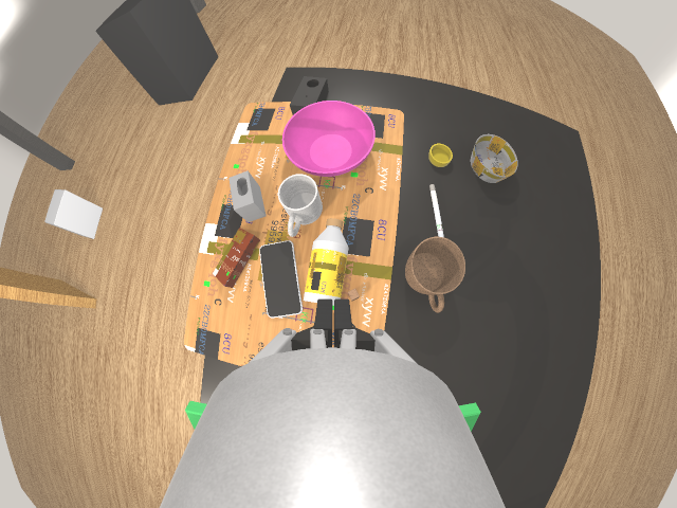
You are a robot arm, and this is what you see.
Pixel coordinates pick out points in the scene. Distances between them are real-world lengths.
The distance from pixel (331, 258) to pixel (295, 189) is 16.5 cm.
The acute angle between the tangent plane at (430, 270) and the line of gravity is 90 degrees.
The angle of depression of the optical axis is 78 degrees.
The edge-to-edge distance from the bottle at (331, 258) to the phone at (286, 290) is 1.6 cm.
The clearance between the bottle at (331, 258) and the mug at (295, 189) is 2.5 cm.
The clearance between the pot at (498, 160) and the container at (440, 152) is 4.7 cm.
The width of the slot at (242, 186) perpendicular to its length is 2.0 cm.
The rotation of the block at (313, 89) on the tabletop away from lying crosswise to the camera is 75 degrees.
